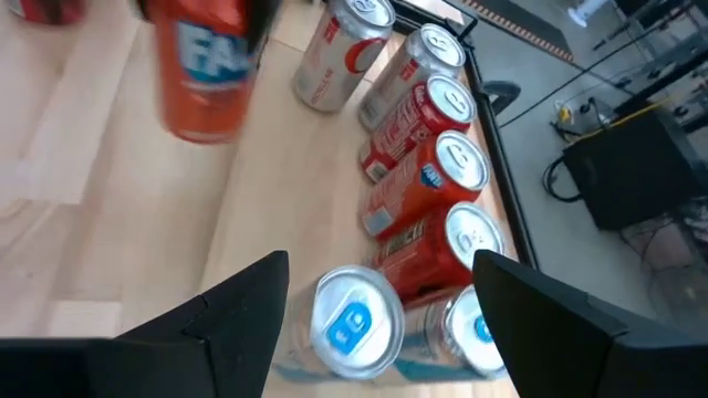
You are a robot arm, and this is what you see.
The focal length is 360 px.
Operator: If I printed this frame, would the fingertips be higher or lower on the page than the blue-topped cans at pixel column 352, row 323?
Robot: higher
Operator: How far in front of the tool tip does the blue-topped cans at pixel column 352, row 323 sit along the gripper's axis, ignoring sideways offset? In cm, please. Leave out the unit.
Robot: 4.2
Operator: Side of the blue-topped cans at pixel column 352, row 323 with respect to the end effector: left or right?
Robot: left
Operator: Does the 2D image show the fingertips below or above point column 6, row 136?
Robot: below
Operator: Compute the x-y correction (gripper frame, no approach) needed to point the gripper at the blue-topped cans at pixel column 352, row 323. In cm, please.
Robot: 1.0 to the left, then 5.8 down
